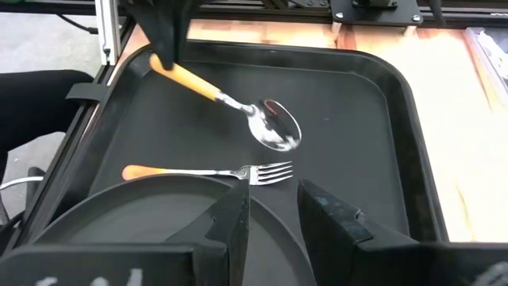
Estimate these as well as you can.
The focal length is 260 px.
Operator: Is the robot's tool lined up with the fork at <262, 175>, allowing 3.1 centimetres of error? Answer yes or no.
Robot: no
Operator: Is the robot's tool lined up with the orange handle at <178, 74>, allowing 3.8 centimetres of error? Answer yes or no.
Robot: no
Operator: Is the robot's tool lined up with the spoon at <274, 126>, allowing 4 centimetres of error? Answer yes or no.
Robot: yes
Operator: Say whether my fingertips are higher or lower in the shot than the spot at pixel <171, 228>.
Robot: higher
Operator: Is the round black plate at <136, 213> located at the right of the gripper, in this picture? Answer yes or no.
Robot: no
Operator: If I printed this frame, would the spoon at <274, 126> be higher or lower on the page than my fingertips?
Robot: higher
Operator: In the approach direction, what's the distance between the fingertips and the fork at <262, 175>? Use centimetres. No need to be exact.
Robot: 14
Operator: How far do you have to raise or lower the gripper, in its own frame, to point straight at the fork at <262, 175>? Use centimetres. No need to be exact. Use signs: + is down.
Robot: 7
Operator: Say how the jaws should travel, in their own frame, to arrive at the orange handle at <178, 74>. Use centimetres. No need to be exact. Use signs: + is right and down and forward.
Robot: [-9, -3, 18]
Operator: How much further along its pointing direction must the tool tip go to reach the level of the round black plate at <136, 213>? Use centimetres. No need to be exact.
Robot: 10
